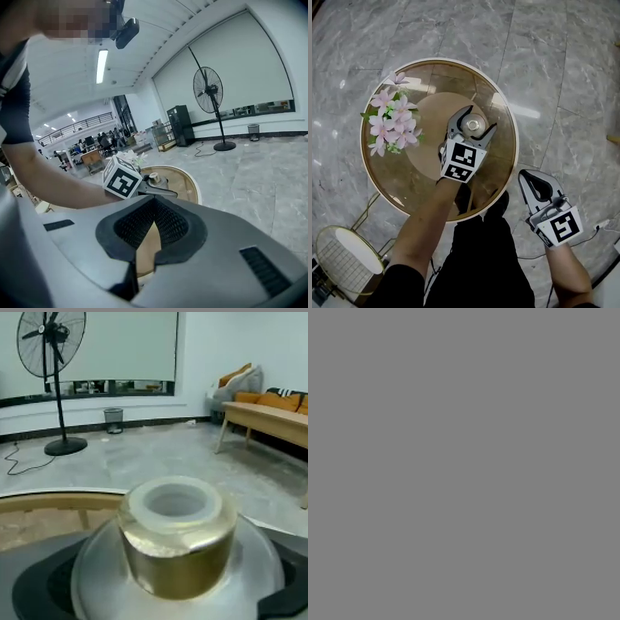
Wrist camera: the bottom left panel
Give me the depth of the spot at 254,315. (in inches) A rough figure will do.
Approx. 67 inches
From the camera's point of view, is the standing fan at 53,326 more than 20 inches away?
Yes
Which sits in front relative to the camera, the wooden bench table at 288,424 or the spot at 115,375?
The wooden bench table at 288,424
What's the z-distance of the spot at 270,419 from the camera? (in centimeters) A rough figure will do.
Approx. 85 centimeters
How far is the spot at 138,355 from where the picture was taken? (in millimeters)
Approx. 1994 millimeters
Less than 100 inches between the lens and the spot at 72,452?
Yes
